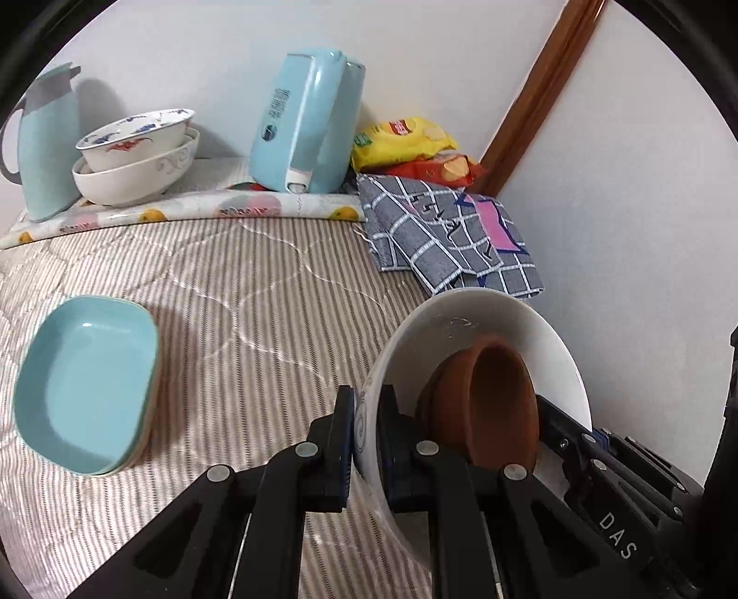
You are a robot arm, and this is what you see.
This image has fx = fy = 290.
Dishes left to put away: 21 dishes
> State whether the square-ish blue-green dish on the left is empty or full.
The blue-green dish is empty.
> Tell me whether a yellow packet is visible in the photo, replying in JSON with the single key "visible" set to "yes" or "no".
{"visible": "yes"}
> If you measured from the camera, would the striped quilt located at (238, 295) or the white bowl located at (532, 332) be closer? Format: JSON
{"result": "white bowl"}
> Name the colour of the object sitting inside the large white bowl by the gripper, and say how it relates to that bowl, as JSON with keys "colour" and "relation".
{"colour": "brown", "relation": "inside the white bowl"}
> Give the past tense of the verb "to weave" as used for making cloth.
The past tense of "to weave" is "wove".
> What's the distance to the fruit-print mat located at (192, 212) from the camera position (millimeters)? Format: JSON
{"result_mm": 281}
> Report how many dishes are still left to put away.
There are 21 dishes left to put away.
